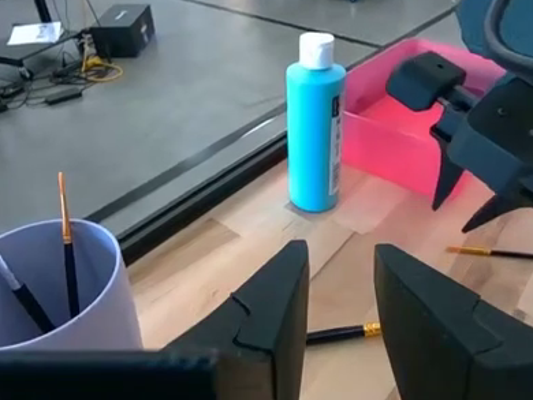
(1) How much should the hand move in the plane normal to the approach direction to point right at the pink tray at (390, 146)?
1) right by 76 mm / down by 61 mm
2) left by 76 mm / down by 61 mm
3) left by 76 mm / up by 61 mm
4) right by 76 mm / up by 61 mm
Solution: 1
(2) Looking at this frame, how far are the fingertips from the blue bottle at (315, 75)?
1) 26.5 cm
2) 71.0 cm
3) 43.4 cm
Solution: 1
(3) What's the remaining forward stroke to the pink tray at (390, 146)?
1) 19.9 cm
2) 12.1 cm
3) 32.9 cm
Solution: 3
